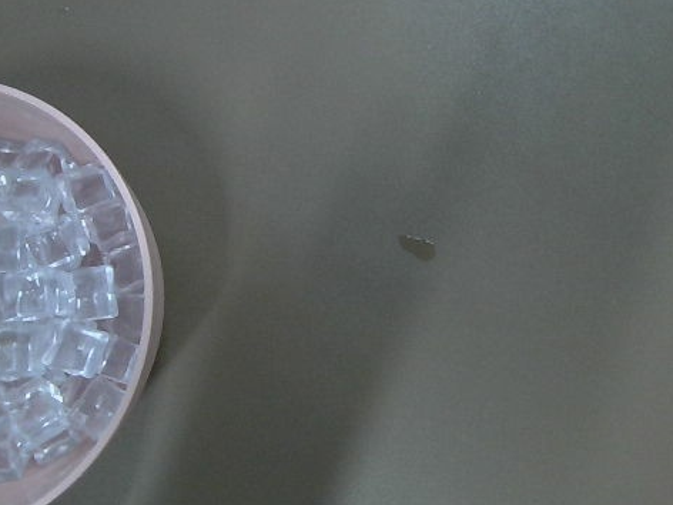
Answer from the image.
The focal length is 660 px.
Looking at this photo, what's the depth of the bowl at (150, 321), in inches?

11.0 in

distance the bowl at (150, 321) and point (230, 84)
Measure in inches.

6.5 in

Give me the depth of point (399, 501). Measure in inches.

14.1 in

